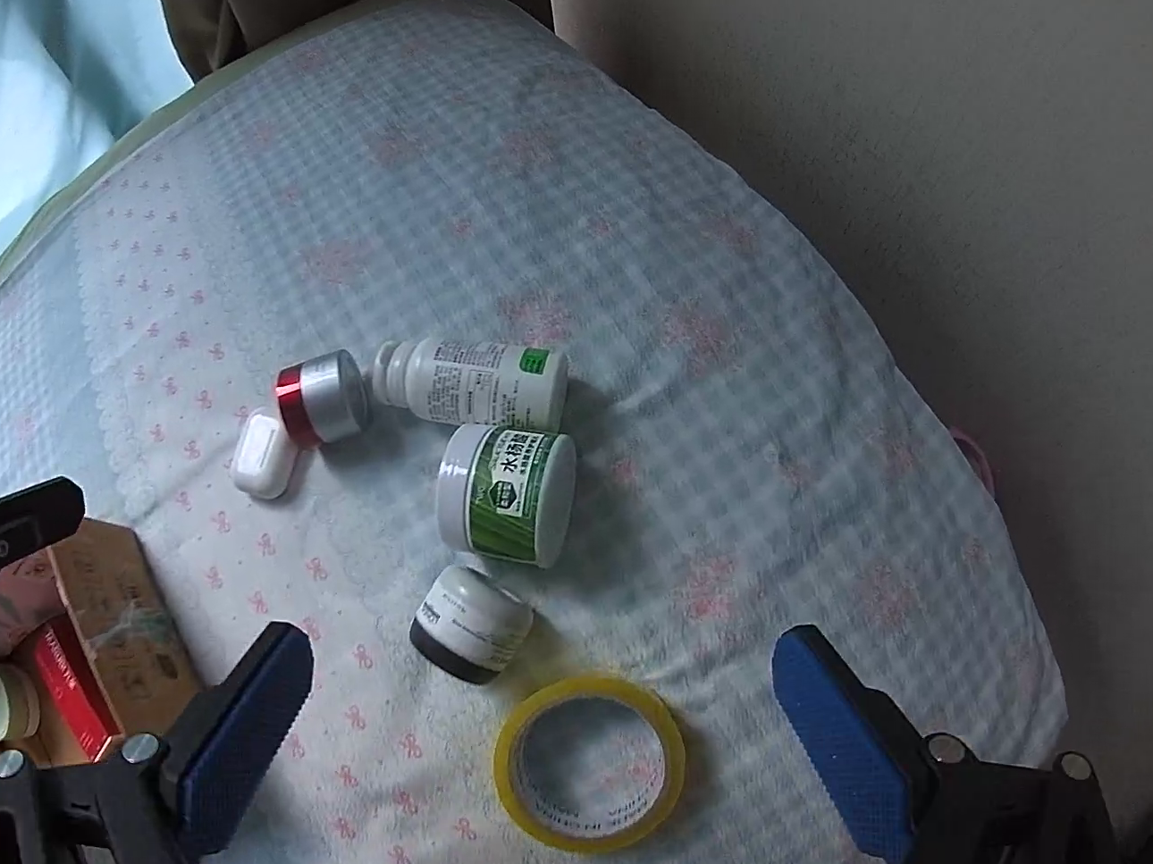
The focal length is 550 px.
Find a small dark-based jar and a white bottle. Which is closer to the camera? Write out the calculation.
Small dark-based jar: pixel (471, 624), depth ≈ 25.5 cm
White bottle: pixel (474, 381), depth ≈ 28.6 cm
Depths: 25.5 < 28.6
Closer: small dark-based jar
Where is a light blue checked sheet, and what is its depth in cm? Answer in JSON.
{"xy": [626, 239], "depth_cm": 34.6}
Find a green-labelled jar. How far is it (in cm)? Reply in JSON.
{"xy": [508, 493], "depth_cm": 25.3}
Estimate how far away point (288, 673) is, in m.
0.105
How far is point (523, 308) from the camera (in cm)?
33.9
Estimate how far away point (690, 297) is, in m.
0.333
